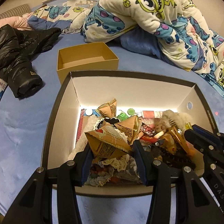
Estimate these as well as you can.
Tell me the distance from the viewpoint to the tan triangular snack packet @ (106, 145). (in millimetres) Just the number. 95
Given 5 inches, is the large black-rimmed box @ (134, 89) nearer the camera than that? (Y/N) N.
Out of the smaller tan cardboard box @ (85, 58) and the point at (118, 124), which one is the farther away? smaller tan cardboard box @ (85, 58)
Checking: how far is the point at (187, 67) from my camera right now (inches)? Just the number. 17
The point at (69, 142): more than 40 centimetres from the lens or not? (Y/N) N.
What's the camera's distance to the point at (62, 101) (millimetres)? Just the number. 175
